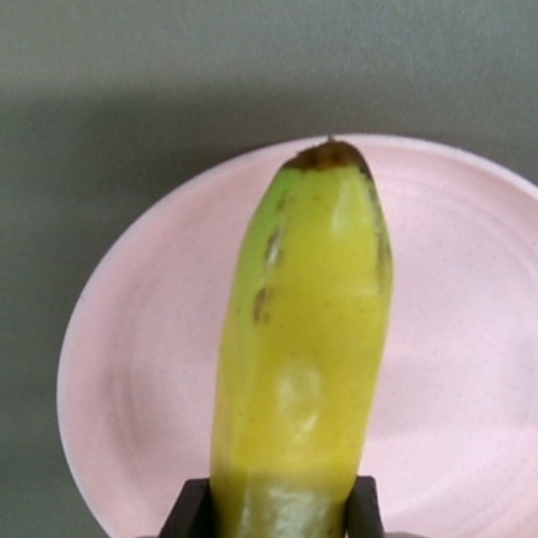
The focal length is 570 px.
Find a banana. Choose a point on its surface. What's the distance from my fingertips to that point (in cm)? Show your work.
Where the fingertips would meet: pixel (278, 507), depth ~ 16.4 cm
Banana: pixel (310, 291), depth ~ 11.3 cm
Ahead = object depth - fingertip depth = 11.3 - 16.4 = -5.1 cm
Right of the fingertips ~ 1.0 cm
Down from the fingertips ~ -6.2 cm
Straight-line distance = sqrt(ahead**2 + right**2 + down**2) = sqrt((-5.1)**2 + 1.0**2 + (-6.2)**2) = 8.1 cm
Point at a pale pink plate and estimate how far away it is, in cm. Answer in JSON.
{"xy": [507, 401], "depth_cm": 21.2}
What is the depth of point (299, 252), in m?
0.111
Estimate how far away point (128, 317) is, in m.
0.192
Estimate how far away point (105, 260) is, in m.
0.175
